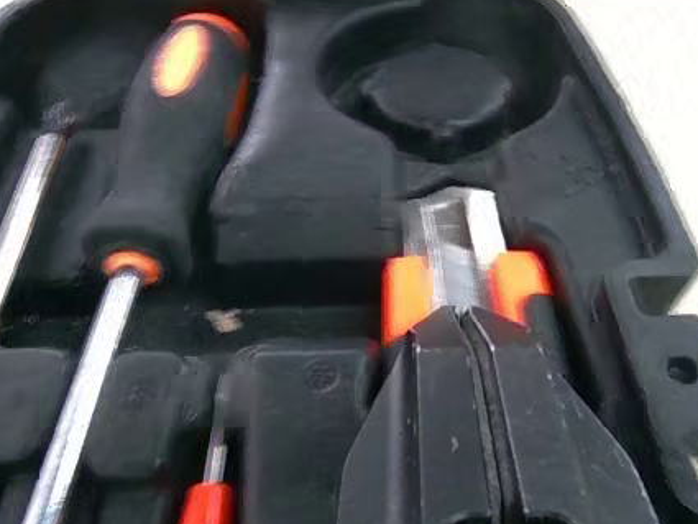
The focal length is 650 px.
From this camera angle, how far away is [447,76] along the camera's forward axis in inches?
6.09

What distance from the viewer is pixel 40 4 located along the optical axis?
6.60 inches

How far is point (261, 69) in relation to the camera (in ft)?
0.542

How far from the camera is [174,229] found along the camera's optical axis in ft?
0.387

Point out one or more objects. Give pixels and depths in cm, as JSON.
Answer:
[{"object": "black-and-orange utility knife", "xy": [454, 258], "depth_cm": 11.8}, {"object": "chunky orange-and-black-handled screwdriver", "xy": [165, 114], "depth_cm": 13.8}]

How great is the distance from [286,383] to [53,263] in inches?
2.12

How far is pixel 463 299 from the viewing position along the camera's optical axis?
112 mm

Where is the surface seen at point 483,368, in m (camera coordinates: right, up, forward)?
(0.016, -0.013, 0.076)

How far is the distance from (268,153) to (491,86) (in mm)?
58

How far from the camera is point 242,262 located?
0.395ft

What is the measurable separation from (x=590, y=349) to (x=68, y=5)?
0.152 m

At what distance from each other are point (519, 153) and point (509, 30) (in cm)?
4.7

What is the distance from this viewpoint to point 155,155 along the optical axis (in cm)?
13.0

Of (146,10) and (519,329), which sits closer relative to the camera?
(519,329)

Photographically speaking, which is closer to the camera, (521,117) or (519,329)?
(519,329)

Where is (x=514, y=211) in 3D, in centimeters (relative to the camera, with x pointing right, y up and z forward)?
(3.2, 1.0, 12.2)

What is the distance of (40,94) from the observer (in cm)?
15.9
